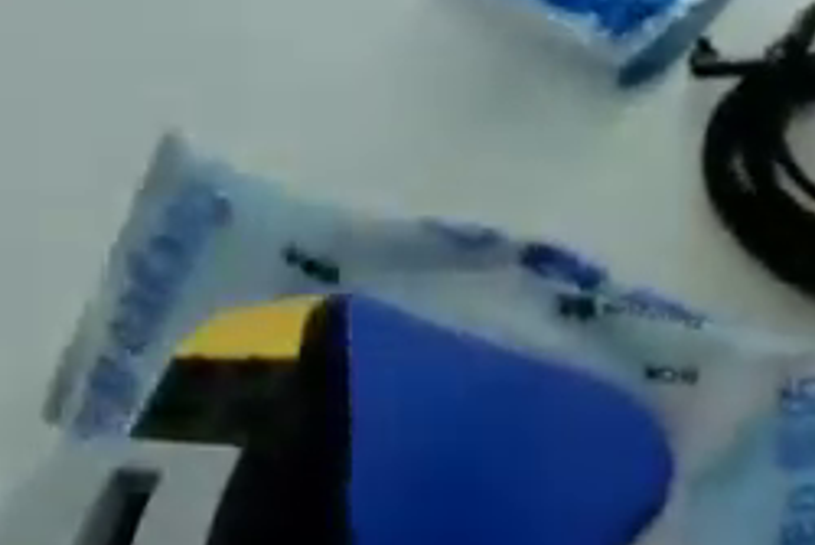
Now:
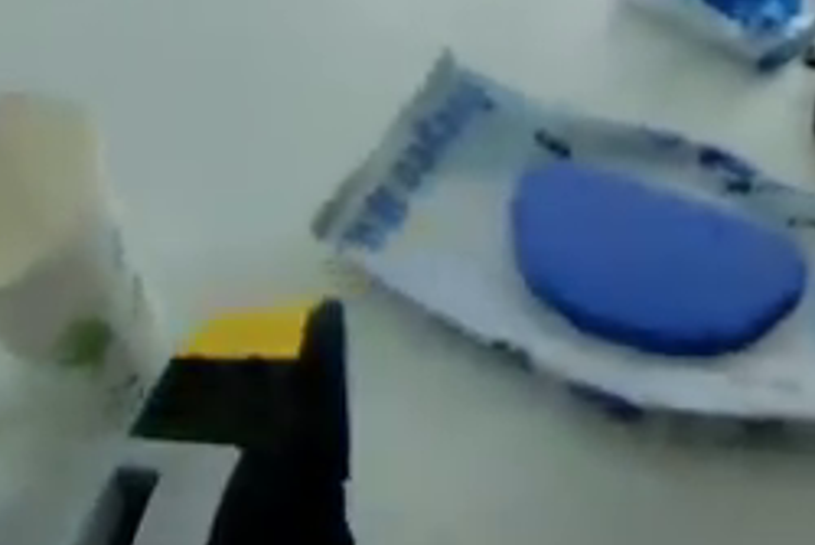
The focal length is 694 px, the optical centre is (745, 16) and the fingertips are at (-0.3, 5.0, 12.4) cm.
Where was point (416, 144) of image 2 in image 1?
[134, 290]
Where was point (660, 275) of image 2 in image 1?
[455, 485]
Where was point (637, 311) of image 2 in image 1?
out of view
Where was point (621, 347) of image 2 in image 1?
out of view
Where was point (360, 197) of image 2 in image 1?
[84, 372]
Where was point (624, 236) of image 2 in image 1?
[406, 421]
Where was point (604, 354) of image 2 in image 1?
out of view
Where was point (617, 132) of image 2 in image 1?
[400, 234]
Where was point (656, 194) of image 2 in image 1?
[455, 337]
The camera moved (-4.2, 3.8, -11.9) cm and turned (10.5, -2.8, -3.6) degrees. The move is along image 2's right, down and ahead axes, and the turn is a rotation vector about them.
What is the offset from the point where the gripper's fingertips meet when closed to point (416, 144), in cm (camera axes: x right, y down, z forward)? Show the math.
Same point in image 1: (134, 290)
Lens distortion: too large to triangulate
Depth by eye: about 23.4 cm
Right of the camera: about -12.2 cm
Down from the camera: about 4.8 cm
Offset = (right, down, depth) - fingertips = (-12.2, 4.8, 23.4) - (-0.3, 5.0, 12.4) = (-11.9, -0.2, 11.0) cm
Between the fingers? no
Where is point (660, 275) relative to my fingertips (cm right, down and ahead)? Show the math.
Same point in image 1: (455, 485)
Lens distortion: too large to triangulate
Depth by eye: about 22.3 cm
Right of the camera: about -2.9 cm
Down from the camera: about 8.8 cm
Offset = (right, down, depth) - fingertips = (-2.9, 8.8, 22.3) - (-0.3, 5.0, 12.4) = (-2.6, 3.8, 9.9) cm
Between the fingers? no
